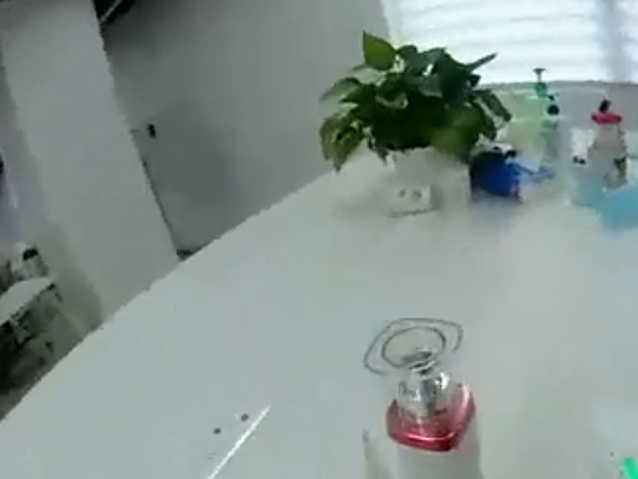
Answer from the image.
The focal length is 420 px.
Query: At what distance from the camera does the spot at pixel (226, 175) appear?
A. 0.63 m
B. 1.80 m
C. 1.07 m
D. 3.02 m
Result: D. 3.02 m
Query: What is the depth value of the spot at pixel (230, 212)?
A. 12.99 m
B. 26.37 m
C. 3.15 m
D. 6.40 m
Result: C. 3.15 m
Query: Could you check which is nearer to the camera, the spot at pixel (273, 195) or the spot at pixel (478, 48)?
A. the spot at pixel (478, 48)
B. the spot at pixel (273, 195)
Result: A. the spot at pixel (478, 48)
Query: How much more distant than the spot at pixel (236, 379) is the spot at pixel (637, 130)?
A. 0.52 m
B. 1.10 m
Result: B. 1.10 m
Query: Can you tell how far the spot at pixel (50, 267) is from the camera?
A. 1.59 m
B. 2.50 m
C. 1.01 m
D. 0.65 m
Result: B. 2.50 m
